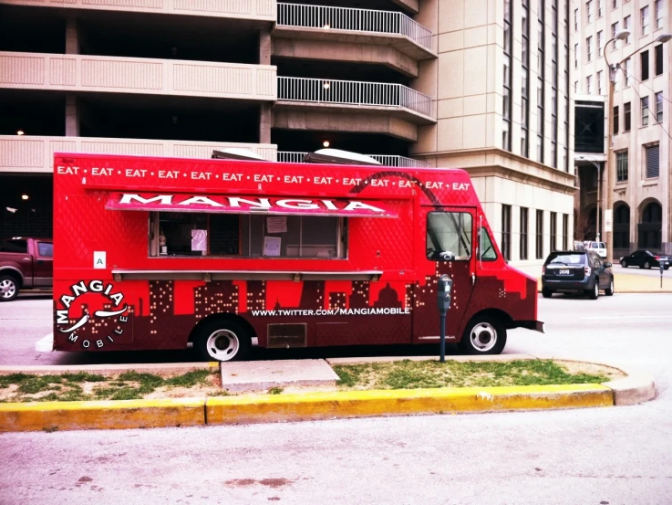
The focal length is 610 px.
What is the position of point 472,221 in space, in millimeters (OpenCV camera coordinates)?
(2027, -459, 8970)

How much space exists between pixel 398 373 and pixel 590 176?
72993 millimetres

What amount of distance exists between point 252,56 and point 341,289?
72.8ft

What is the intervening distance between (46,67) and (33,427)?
66.2ft

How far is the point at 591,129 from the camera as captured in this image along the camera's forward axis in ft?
205

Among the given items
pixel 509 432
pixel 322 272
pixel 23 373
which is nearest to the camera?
pixel 509 432

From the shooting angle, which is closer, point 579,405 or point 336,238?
point 579,405

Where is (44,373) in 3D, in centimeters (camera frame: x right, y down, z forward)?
(-341, 142, 707)

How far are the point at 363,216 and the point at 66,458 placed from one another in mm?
4759

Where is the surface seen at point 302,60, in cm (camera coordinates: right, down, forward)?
(-153, -868, 2745)

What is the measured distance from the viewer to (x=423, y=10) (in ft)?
98.4

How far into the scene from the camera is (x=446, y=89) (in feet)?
96.8

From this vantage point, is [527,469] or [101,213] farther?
[101,213]

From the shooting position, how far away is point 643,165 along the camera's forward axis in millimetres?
63962

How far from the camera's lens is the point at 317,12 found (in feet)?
91.9

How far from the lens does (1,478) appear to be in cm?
459

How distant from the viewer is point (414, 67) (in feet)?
97.7

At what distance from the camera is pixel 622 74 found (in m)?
66.1

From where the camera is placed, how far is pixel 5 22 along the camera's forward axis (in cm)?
2351

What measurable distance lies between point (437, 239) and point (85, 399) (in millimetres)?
5144

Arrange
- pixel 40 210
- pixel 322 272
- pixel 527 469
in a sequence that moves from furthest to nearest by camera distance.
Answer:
1. pixel 40 210
2. pixel 322 272
3. pixel 527 469

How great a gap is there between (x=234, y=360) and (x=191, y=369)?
0.98 meters

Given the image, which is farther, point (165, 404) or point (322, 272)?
point (322, 272)
